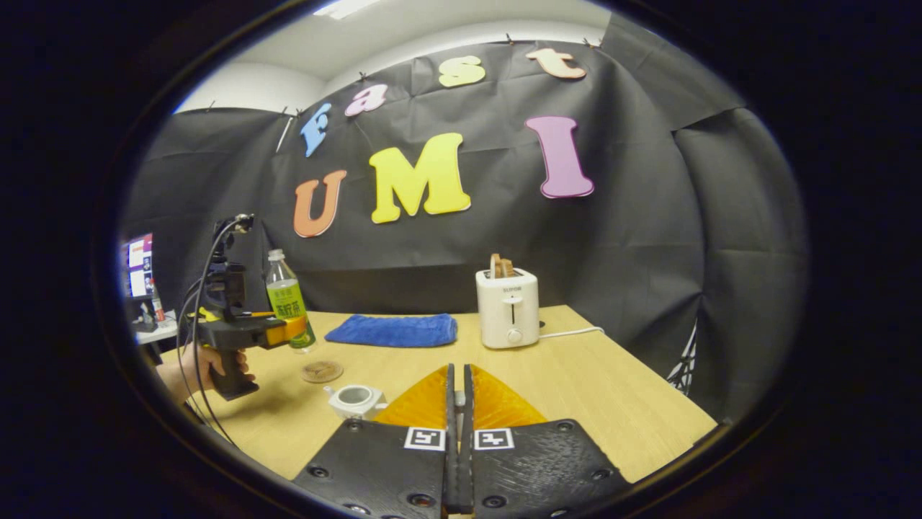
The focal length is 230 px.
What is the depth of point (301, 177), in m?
0.854
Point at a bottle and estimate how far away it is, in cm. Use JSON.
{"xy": [287, 299], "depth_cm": 26.2}
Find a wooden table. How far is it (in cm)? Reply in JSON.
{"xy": [591, 404], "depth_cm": 22.3}
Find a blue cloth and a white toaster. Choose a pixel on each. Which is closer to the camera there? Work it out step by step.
Blue cloth: pixel (392, 330), depth ≈ 56.5 cm
White toaster: pixel (508, 308), depth ≈ 44.1 cm
Compare the depths: 44.1 < 56.5
Answer: white toaster
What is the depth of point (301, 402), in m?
0.234
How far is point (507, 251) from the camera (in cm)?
66.4
